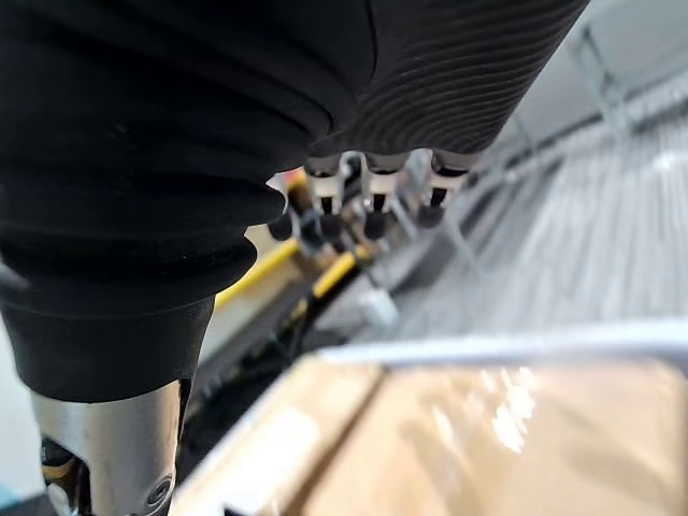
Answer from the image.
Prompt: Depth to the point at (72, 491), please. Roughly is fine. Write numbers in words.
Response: Seven centimetres

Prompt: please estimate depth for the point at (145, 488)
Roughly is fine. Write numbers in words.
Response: Eight centimetres

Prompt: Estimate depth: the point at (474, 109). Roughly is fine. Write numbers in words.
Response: Seven centimetres

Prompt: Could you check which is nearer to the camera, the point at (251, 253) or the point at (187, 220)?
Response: The point at (187, 220)

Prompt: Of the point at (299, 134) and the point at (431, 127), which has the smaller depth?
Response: The point at (299, 134)

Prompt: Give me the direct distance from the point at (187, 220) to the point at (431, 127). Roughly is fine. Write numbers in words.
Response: Six centimetres

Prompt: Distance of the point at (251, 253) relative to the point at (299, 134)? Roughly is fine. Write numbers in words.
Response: Three centimetres

